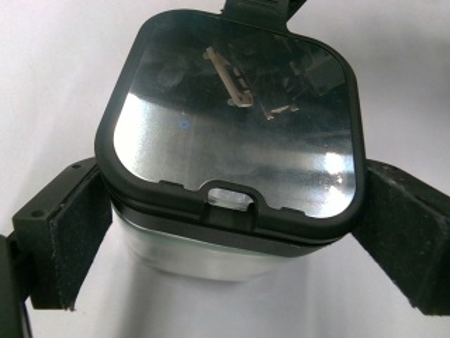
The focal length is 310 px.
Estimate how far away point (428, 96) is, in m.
0.226
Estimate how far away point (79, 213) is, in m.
0.077
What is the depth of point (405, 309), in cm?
15.4
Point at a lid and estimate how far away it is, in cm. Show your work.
Location: (231, 124)
Endpoints: (113, 98), (362, 149)
Apparent size = √((362 − 113)² + (149 − 98)²) = 254 px
Real size ≈ 7.1 cm
Depth = focal length × real size / apparent size = 310 × 7.1 / 254 = 8.7 cm
